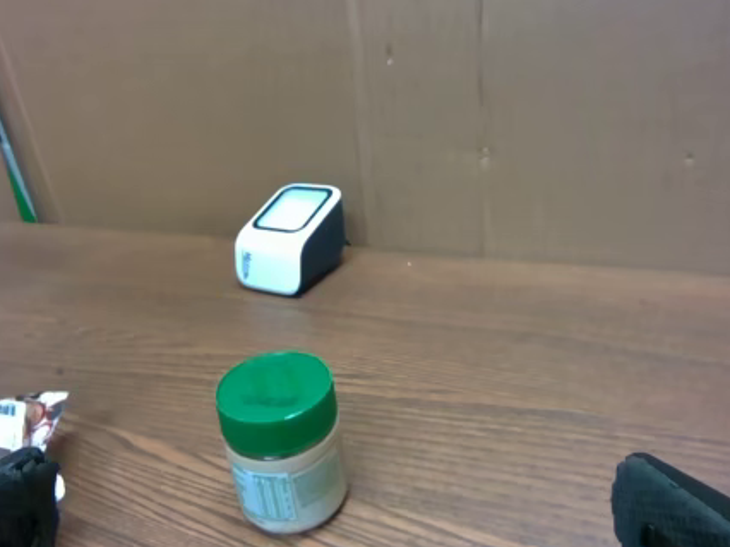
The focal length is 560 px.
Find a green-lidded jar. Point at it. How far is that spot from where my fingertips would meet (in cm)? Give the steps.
Where the fingertips would meet: pixel (346, 479), depth ≈ 9.5 cm
Green-lidded jar: pixel (275, 391), depth ≈ 30.4 cm
Forward = object depth − fingertip depth = 30.4 − 9.5 = 20.9 cm
Right of the fingertips ≈ -4.0 cm
Down from the fingertips ≈ 2.9 cm
Total distance = √(forward² + right² + down²) = √(20.9² + (-4.0)² + 2.9²) = 21.5 cm
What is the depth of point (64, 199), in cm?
96.6
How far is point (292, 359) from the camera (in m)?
0.331
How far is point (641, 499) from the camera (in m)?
0.089
